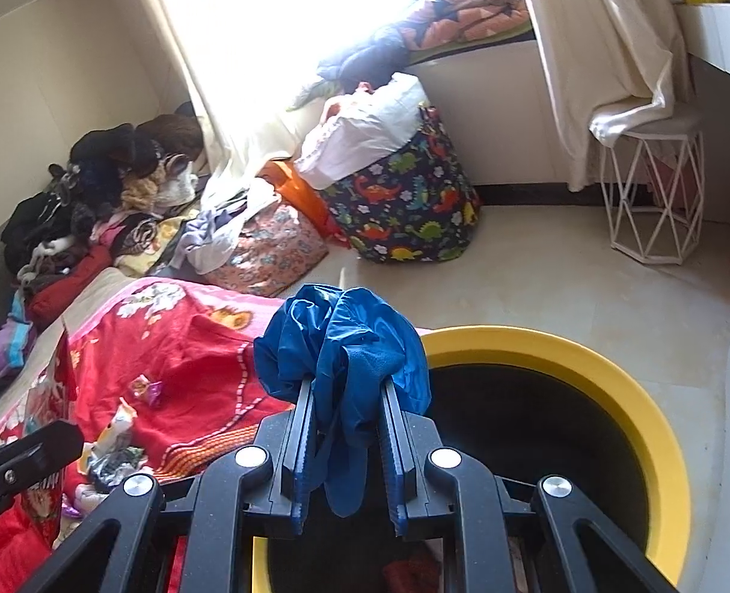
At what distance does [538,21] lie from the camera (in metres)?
0.724

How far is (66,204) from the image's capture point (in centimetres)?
138.1

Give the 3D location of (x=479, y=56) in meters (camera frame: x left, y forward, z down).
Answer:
(-0.409, 1.043, -0.830)

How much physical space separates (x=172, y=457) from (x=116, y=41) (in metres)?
3.105

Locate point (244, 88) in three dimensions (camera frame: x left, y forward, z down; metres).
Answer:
(0.594, 1.571, -1.046)

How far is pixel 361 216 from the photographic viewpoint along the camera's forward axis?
124.8 cm

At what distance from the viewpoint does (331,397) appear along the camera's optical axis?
0.362ft

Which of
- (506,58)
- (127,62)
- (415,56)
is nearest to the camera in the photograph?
(506,58)

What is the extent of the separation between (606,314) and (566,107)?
0.604 meters

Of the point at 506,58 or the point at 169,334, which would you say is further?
the point at 506,58

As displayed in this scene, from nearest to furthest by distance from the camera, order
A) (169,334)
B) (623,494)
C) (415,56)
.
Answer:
(623,494)
(169,334)
(415,56)

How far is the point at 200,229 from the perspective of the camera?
1.467 m

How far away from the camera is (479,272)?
46.39 inches

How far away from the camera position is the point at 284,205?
1.587 meters

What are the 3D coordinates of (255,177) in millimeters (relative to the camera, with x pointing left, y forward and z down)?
(512, 1619, -560)

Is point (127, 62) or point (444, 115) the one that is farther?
point (127, 62)

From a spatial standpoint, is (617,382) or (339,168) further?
(339,168)

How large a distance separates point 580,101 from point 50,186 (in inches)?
104.40

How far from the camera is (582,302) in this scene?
90.1 centimetres

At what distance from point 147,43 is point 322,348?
2.981 m

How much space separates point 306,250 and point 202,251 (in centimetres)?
45.5

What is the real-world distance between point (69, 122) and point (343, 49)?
196.9cm

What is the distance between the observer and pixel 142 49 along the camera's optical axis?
191.7cm
